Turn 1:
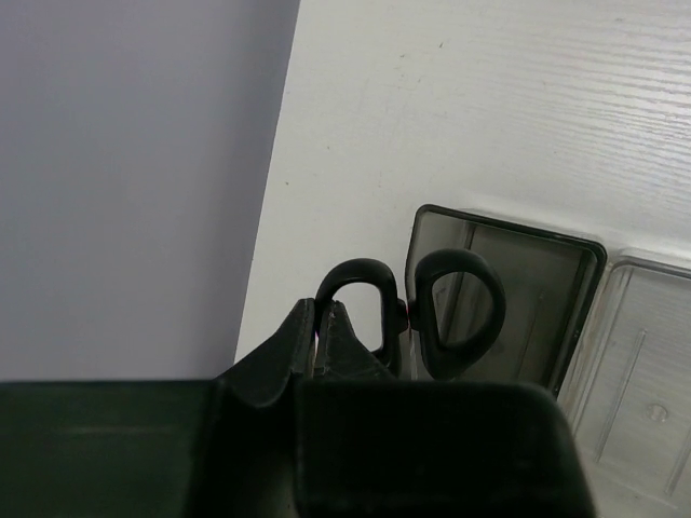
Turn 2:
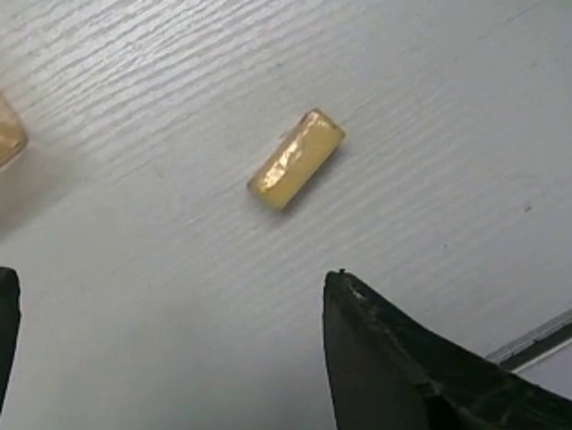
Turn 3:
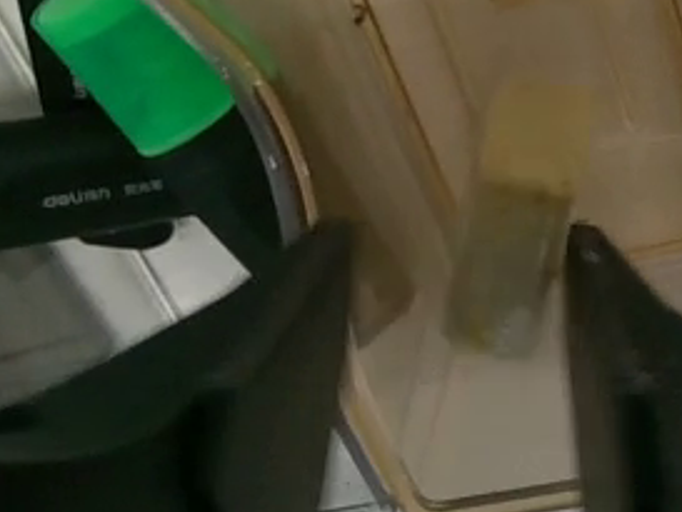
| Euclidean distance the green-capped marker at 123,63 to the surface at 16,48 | 6.9 centimeters |
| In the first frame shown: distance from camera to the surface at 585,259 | 21.6 centimeters |
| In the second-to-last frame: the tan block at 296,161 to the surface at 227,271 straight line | 4.7 centimeters |
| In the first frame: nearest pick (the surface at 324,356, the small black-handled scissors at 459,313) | the surface at 324,356 |
